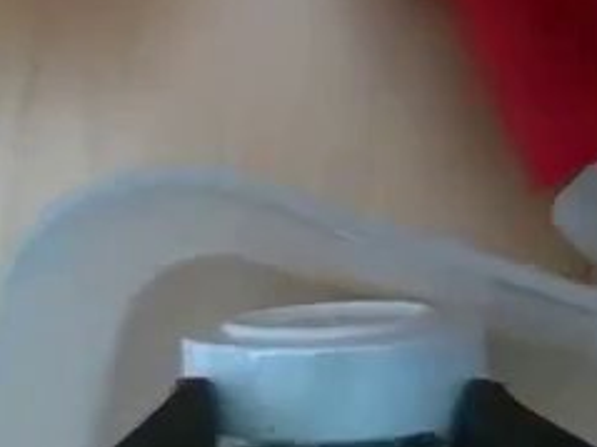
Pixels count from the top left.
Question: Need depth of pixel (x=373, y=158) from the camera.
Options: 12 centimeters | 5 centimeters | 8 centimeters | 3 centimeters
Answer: 12 centimeters

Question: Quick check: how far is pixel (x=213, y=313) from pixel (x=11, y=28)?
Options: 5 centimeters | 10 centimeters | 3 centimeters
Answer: 5 centimeters

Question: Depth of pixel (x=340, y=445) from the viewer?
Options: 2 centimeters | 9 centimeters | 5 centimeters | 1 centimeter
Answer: 9 centimeters

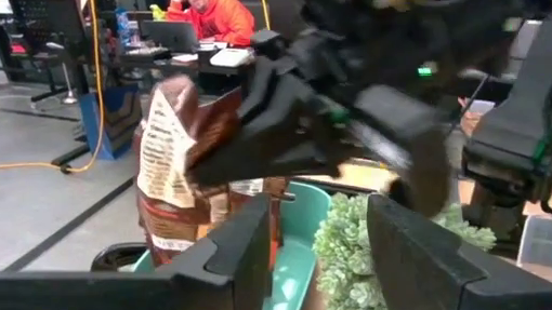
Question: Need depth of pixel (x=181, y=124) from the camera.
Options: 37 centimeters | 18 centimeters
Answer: 18 centimeters

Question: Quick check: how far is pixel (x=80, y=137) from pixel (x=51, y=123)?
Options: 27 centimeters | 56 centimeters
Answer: 56 centimeters

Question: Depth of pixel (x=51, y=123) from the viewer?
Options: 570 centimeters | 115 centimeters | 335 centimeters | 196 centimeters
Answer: 335 centimeters

